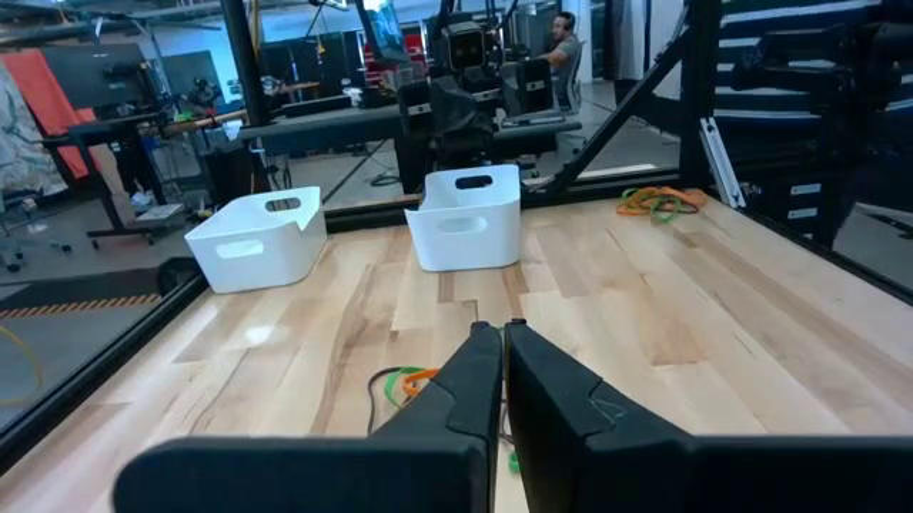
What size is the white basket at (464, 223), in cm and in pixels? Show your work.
Real size ≈ 12.5 cm
Opposite edges: (409, 222), (518, 214)
Size in pixels = √((518 − 409)² + (222 − 214)²) = 109 px
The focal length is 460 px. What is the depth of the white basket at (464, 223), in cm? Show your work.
Depth = focal length × real size / size in pixels = 460 × 12.5 / 109 = 52.8 cm
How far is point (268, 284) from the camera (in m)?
0.587
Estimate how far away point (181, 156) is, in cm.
384.2
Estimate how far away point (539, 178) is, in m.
0.823
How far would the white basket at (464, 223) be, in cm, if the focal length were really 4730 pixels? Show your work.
Depth = focal length × real size / size in pixels = 4730 × 12.5 / 109 = 542.4 cm
